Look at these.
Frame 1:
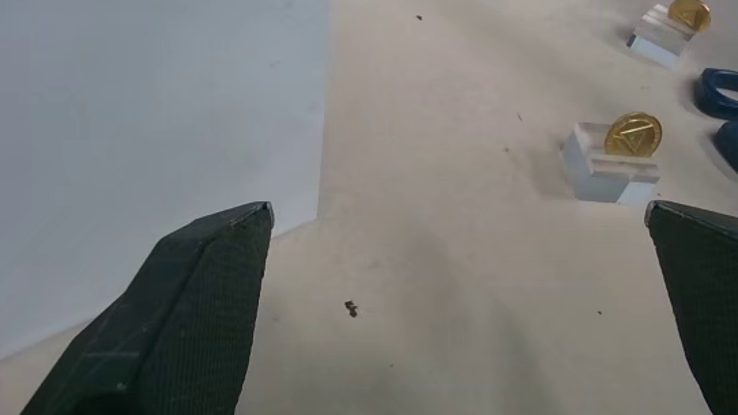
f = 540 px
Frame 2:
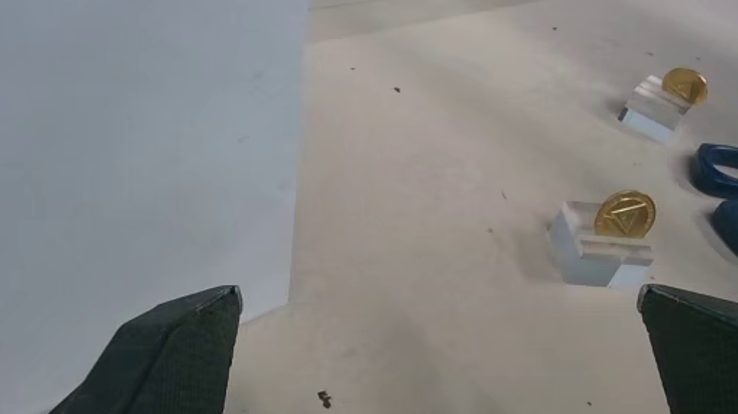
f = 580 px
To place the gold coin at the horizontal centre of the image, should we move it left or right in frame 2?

left

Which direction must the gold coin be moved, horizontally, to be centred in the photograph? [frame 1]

left

